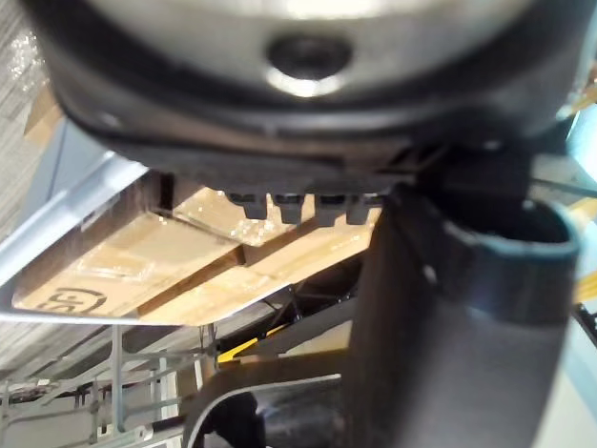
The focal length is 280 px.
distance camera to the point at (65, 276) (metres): 0.299
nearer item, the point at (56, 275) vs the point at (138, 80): point at (138, 80)
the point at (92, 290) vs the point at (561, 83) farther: point at (92, 290)
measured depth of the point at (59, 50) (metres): 0.049
